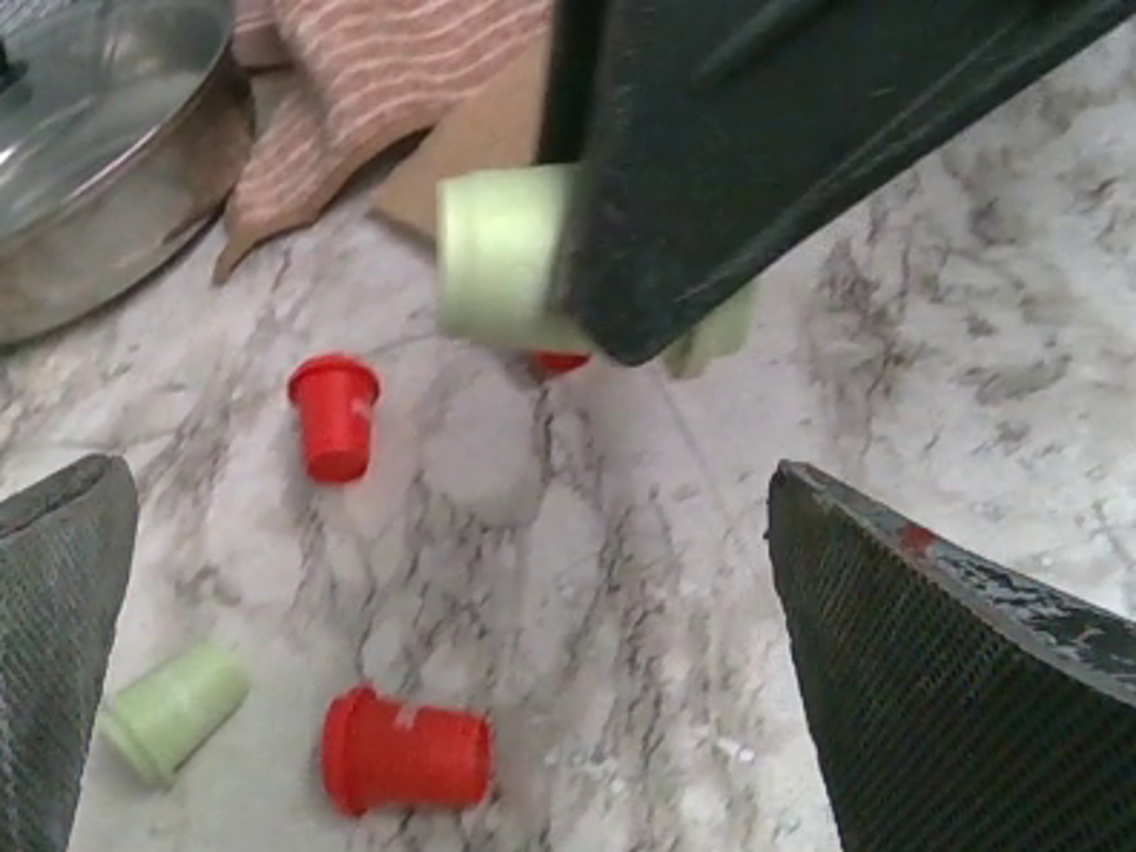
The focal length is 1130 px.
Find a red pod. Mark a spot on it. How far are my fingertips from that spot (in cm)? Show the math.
Where the fingertips would meet: pixel (411, 483), depth: about 15.0 cm
Red pod: pixel (391, 753), depth: about 30.9 cm
Ahead = object depth - fingertip depth = 30.9 - 15.0 = 15.9 cm
Right of the fingertips: about -1.2 cm
Down from the fingertips: about 9.3 cm
Total distance = sqrt(ahead^2 + right^2 + down^2) = sqrt(15.9^2 + (-1.2)^2 + 9.3^2) = 18.5 cm
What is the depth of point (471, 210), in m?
0.163
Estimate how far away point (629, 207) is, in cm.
14.6
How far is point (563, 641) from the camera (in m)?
0.346
